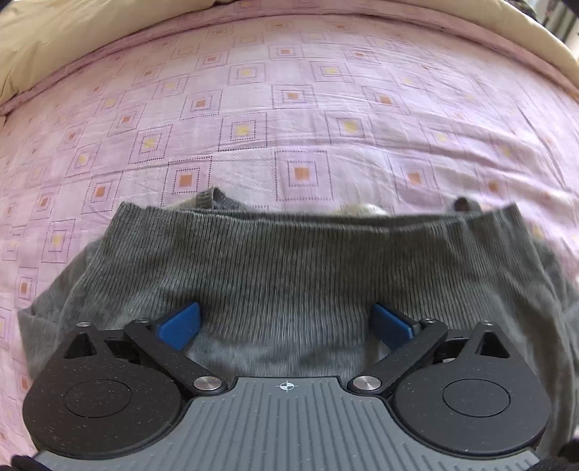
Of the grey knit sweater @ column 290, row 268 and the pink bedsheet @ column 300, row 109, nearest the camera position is the grey knit sweater.
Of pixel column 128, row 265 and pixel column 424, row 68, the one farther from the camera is pixel column 424, row 68.
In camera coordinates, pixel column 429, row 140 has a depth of 18.2cm.
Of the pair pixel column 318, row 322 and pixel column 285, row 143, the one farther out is pixel column 285, row 143.
